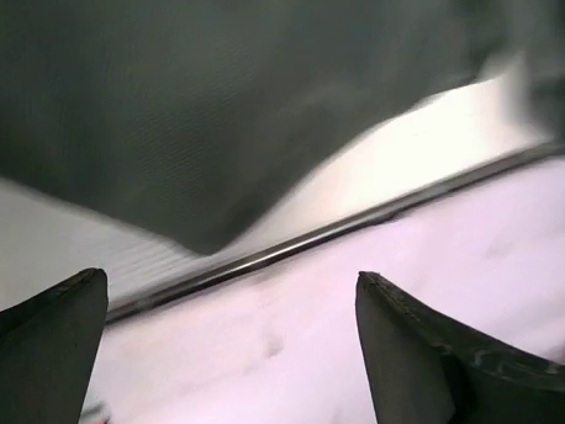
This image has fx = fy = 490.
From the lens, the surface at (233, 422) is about 0.330 m away.
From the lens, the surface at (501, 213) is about 0.295 m away.
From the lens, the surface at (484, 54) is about 0.196 m away.
